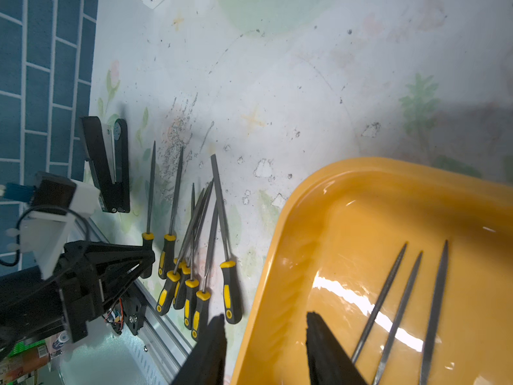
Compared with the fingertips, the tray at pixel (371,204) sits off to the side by three inches to the right.
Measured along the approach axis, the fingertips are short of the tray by three inches.
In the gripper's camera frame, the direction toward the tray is up.
